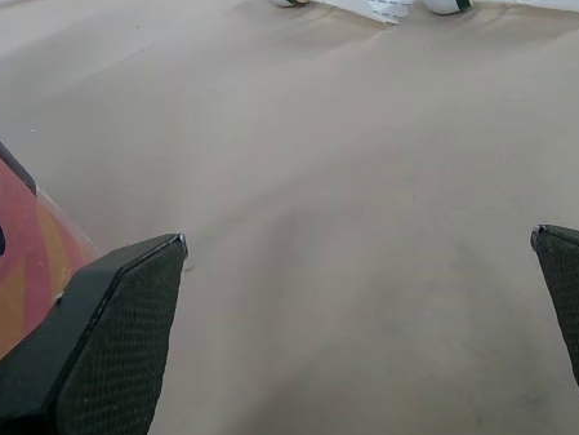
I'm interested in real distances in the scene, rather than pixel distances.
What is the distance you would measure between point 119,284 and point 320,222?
0.11 meters

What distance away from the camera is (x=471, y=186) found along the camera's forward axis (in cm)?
16.9

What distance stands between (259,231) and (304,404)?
0.07 m

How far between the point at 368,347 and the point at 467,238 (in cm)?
4.8

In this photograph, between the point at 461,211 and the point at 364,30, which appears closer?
the point at 461,211

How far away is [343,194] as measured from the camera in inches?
7.20

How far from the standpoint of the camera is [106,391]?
6.8 centimetres

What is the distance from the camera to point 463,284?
0.15m

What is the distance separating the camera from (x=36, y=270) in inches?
4.94

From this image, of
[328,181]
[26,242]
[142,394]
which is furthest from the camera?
[328,181]

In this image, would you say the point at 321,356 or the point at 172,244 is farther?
the point at 321,356

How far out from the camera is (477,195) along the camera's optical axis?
166 millimetres

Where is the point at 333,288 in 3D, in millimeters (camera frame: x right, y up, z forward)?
(14, -22, 157)

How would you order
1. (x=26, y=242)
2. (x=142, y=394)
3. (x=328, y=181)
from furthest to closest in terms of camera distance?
(x=328, y=181), (x=26, y=242), (x=142, y=394)

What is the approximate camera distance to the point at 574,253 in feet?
0.27

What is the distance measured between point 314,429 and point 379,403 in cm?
1.8

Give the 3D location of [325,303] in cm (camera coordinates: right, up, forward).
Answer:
(1.1, -2.6, 15.4)

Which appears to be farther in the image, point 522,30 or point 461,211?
point 522,30

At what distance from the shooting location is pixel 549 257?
0.306 feet

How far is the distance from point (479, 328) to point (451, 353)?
1.0cm

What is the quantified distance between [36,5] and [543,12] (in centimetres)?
34.8

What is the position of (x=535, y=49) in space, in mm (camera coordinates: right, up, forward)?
(109, 74, 214)

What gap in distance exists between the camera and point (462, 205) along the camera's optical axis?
165mm
